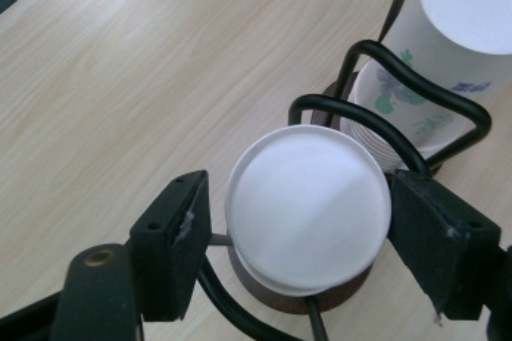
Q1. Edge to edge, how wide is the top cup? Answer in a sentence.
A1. The span of the top cup from edge to edge is 5.0 centimetres.

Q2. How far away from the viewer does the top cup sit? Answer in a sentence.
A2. The photo places the top cup at a depth of 9.0 centimetres.

